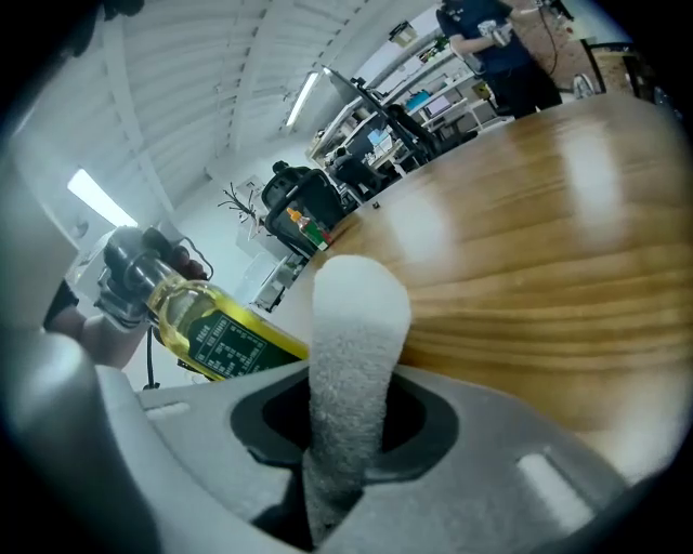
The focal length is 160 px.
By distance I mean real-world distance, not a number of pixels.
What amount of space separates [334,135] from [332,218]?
3.367m

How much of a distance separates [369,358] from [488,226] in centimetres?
16.9

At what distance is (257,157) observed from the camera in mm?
2495

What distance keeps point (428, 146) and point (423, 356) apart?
209.5 cm

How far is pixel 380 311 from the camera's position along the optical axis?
0.080 m

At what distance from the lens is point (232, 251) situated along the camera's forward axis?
2245mm

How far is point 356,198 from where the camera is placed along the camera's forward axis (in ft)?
8.108

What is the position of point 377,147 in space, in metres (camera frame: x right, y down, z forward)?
(0.419, -1.964, 2.041)

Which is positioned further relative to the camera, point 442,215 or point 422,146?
point 422,146

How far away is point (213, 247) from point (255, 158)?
6.169 ft

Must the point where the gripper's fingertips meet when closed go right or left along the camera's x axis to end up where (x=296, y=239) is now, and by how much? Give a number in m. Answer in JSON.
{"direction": "left", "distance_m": 0.343}

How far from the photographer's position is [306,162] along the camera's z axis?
10.135 feet

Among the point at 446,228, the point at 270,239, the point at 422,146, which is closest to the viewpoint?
the point at 446,228

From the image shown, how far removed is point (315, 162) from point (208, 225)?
256.8cm

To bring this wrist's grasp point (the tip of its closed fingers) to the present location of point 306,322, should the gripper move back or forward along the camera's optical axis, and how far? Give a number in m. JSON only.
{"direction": "forward", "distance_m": 0.168}

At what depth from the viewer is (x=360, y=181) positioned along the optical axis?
82.58 inches

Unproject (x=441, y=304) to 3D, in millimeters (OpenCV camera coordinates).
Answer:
(79, 22, 128)

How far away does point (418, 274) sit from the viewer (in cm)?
16.8

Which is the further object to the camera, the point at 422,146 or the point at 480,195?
the point at 422,146

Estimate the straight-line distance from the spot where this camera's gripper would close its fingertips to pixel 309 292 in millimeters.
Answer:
283

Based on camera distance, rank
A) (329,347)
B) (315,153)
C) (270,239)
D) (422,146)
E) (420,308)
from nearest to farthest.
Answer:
(329,347)
(420,308)
(422,146)
(270,239)
(315,153)

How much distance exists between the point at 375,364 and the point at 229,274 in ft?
9.245

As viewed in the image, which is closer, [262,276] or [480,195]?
[480,195]

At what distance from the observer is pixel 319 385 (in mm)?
79

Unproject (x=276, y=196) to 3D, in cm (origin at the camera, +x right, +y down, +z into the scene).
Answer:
(-43.3, -49.5, 87.1)

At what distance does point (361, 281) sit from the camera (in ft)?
0.266

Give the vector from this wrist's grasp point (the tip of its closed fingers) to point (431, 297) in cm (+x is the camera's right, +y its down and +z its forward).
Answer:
(8.2, -3.7, 3.3)
